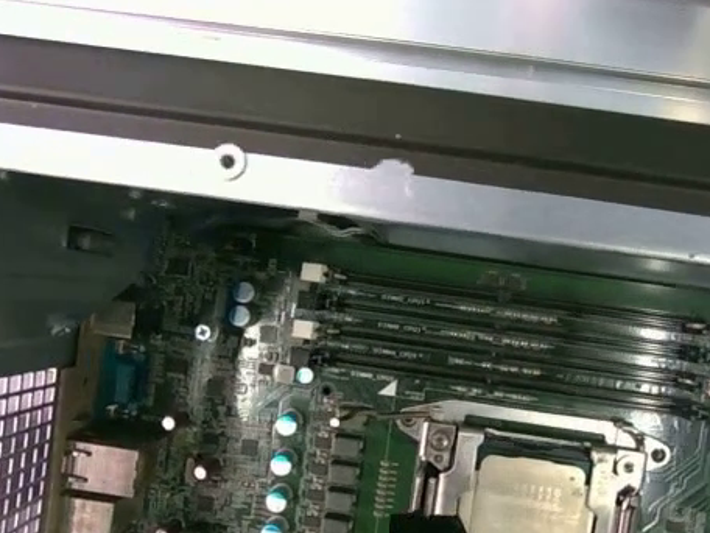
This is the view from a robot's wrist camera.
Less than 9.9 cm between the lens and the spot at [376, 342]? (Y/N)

N

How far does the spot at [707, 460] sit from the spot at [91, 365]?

23.3 cm

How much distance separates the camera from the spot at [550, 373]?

22.8 cm

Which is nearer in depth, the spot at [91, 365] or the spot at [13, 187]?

The spot at [13, 187]

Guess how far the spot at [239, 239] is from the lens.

24.3 cm

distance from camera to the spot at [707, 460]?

22.2 cm

